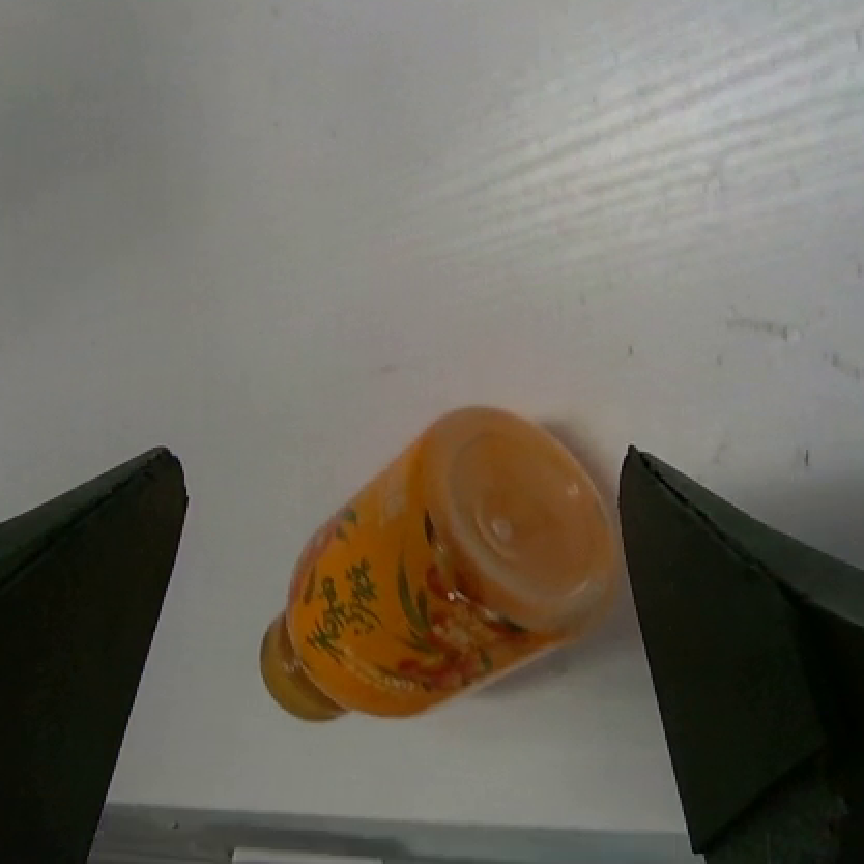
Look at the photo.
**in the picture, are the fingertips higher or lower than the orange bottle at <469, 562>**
In the picture, the fingertips appear higher than the orange bottle at <469, 562>.

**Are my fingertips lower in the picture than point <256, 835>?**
No.

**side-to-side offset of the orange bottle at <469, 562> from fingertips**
14 mm to the right, roughly.

